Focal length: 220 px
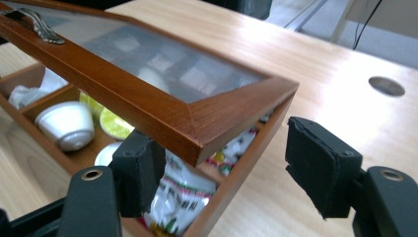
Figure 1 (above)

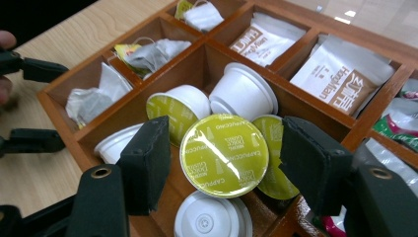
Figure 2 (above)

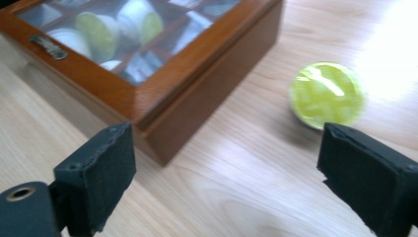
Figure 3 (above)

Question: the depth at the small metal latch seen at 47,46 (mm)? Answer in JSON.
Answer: {"answer_mm": 185}

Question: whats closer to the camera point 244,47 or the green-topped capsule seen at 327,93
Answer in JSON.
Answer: {"answer": "green-topped capsule seen at 327,93"}

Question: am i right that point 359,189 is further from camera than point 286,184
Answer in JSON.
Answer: {"answer": false}

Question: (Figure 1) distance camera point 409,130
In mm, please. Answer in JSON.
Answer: {"answer_mm": 270}

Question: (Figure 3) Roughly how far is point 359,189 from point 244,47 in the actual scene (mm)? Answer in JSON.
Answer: {"answer_mm": 153}

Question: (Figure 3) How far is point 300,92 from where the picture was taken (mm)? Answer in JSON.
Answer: {"answer_mm": 162}

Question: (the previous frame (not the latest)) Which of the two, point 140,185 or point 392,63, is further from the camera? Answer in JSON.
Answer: {"answer": "point 392,63"}

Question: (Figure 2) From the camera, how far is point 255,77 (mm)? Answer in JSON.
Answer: {"answer_mm": 142}

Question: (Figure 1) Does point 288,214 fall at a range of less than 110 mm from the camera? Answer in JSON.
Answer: {"answer": false}

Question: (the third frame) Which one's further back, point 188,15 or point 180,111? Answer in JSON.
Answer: {"answer": "point 188,15"}

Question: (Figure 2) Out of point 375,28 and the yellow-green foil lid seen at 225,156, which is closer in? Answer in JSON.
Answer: {"answer": "yellow-green foil lid seen at 225,156"}

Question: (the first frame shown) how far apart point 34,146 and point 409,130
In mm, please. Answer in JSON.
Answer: {"answer_mm": 446}

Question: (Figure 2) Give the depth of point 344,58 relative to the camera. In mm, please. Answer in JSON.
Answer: {"answer_mm": 154}

